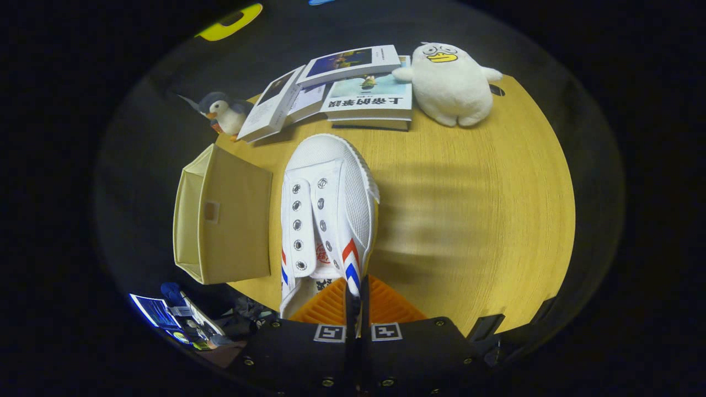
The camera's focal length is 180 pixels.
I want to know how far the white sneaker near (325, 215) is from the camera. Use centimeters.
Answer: ~13.1 cm.
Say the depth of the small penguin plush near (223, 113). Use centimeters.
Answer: ~34.7 cm.
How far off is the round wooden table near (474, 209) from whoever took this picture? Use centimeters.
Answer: ~24.6 cm.
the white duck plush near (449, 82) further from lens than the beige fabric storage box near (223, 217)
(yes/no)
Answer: No.
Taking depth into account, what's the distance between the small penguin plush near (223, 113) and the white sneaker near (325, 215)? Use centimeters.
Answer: ~53.7 cm.
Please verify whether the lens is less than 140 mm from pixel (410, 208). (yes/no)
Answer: No.
